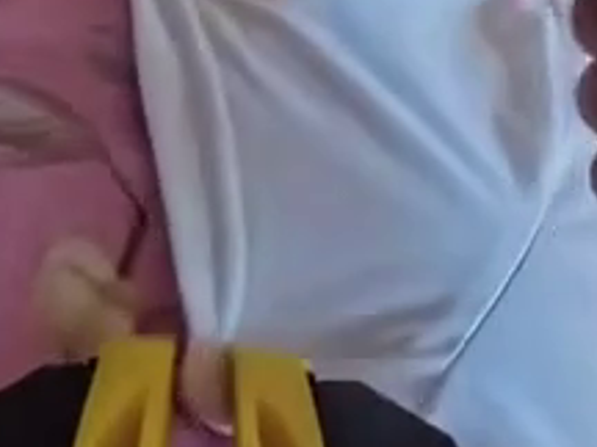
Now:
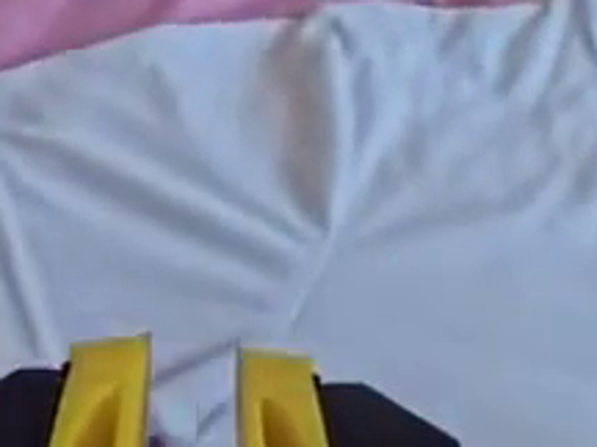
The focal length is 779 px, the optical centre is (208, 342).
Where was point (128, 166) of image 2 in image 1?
[361, 83]
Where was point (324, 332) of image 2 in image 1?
[540, 321]
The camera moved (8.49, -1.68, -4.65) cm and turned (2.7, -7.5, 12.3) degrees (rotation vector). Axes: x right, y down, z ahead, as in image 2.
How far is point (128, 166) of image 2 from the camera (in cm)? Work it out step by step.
Match in image 1: (361, 83)
Lens distortion: too large to triangulate
Estimated depth ≈ 26.4 cm
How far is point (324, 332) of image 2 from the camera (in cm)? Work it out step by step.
Match in image 1: (540, 321)
Lens distortion: too large to triangulate
Estimated depth ≈ 25.0 cm
